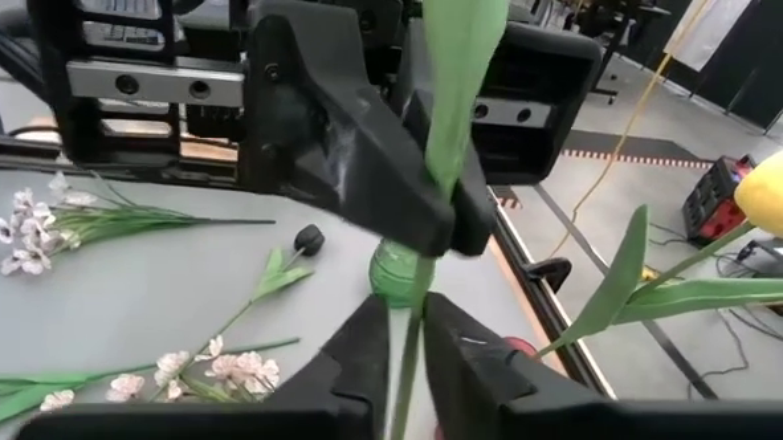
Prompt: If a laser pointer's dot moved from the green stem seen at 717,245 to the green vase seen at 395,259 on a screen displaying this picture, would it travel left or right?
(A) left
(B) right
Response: A

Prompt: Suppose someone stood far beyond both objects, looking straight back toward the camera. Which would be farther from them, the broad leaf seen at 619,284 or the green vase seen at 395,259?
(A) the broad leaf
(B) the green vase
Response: A

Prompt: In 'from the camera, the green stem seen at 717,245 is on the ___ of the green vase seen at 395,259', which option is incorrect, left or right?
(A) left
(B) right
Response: A

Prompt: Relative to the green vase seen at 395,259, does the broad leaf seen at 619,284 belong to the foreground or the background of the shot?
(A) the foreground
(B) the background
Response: A

